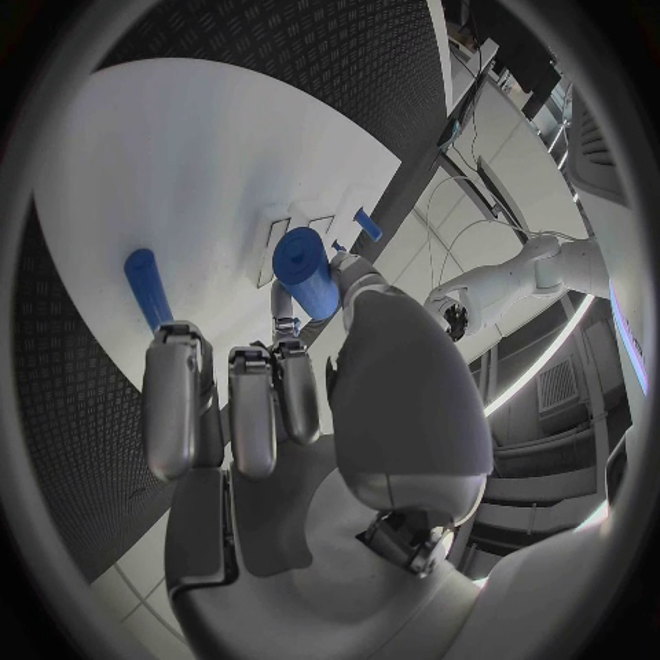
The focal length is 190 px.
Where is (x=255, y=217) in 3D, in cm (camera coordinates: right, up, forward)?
(-4.4, 5.7, 10.6)

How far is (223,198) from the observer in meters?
0.08

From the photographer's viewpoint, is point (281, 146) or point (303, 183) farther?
point (303, 183)

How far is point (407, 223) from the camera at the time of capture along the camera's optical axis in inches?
51.72

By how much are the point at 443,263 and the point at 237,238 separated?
5.242ft

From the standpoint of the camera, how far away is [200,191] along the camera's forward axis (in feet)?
0.21

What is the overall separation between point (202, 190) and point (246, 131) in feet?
0.10

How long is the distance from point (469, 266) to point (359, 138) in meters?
1.51

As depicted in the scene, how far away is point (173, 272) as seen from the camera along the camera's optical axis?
7.8 centimetres

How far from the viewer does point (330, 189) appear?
15.2cm

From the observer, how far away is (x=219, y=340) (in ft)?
0.56

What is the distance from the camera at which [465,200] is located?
3.224 feet

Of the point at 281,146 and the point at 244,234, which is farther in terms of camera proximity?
the point at 244,234

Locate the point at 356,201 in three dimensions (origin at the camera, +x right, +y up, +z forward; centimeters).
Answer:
(4.2, 13.2, 21.6)

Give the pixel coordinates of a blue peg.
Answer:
[147, 285]

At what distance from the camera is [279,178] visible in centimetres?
9.9

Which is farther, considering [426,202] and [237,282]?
[426,202]

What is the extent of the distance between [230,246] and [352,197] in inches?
6.19
